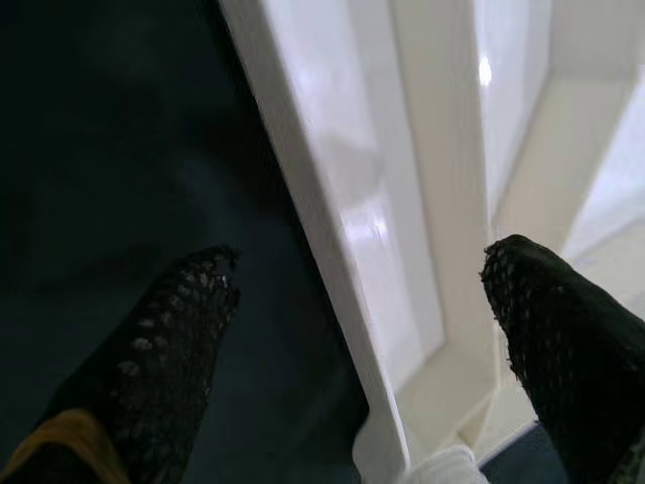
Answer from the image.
Determine the distance from point (101, 141) to point (356, 48).
Options: 4.8 cm | 8.4 cm

8.4 cm

Determine the distance from point (267, 179) to point (332, 46).
Options: 4.8 cm | 9.5 cm

4.8 cm

Determine the distance from point (104, 214) to point (108, 128).
Options: 2.6 cm | 4.5 cm

2.6 cm

Find the distance between point (101, 141) and the camera.
Options: 11.5 cm | 23.3 cm | 47.4 cm | 5.6 cm

11.5 cm

distance from camera to point (104, 214)?
Options: 112.0 cm | 25.7 cm | 53.7 cm | 12.3 cm

12.3 cm

